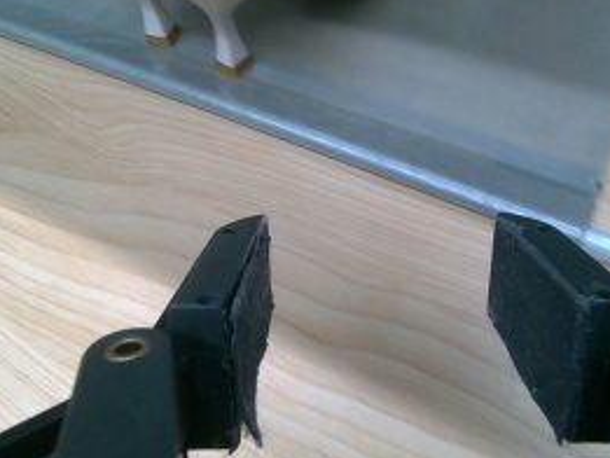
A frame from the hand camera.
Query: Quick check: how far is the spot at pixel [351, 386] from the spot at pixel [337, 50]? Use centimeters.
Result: 17.7 centimeters
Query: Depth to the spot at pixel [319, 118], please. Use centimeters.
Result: 25.1 centimeters
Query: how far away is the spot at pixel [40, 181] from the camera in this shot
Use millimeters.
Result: 262 millimeters
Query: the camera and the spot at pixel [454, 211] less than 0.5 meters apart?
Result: yep
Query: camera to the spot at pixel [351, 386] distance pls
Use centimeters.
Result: 18.8 centimeters
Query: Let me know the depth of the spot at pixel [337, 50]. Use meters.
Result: 0.273 meters
